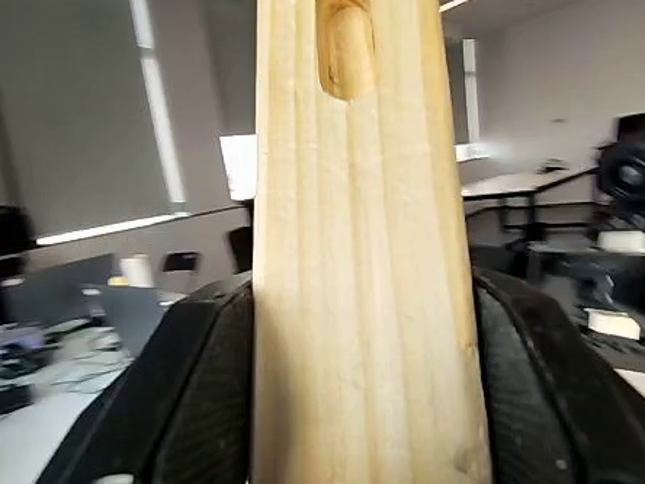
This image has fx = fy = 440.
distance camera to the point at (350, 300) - 3 inches
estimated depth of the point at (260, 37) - 4 inches
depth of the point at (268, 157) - 3 inches
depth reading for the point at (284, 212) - 3 inches
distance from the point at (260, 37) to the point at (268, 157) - 1 inch
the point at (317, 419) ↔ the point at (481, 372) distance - 1 inch
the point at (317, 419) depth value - 3 inches
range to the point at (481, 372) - 3 inches
